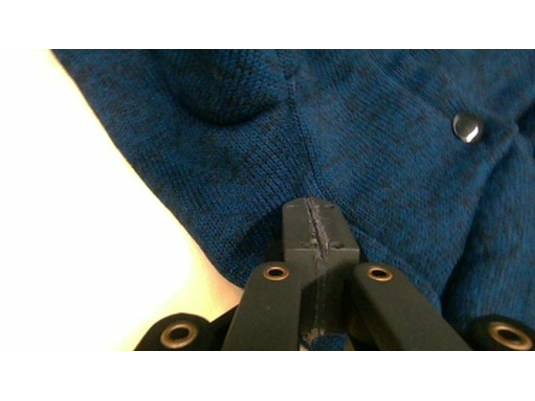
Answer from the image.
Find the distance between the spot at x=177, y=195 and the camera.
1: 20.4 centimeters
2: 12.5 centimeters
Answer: 2: 12.5 centimeters
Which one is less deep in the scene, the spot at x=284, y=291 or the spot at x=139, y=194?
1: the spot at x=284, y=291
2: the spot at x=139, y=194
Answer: 1: the spot at x=284, y=291
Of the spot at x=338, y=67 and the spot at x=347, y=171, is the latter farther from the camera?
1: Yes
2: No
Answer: 2: No
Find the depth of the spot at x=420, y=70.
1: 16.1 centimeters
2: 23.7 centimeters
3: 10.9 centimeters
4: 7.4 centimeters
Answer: 1: 16.1 centimeters
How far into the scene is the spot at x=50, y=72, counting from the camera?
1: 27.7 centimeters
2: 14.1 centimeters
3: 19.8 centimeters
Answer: 2: 14.1 centimeters
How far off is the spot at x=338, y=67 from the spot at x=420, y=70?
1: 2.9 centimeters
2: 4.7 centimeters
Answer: 2: 4.7 centimeters
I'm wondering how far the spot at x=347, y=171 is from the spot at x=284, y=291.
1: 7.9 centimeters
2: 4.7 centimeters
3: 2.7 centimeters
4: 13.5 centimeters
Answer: 1: 7.9 centimeters
